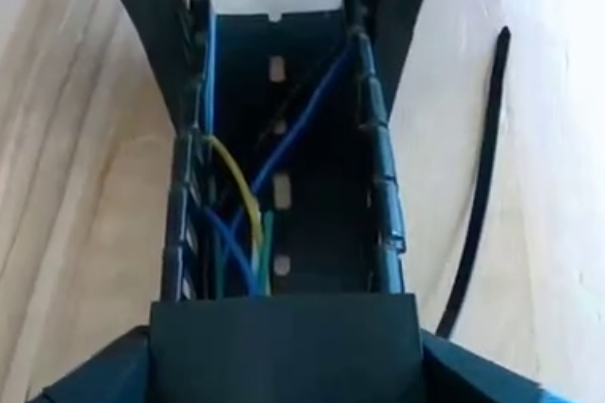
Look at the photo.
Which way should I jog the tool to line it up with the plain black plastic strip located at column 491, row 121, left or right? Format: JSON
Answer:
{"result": "right"}
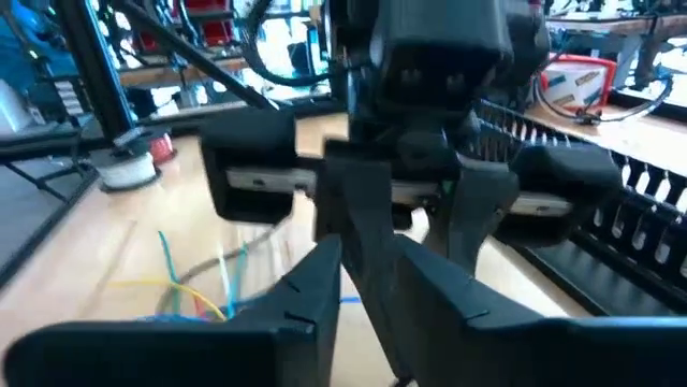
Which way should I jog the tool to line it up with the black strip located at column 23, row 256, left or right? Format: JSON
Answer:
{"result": "left"}
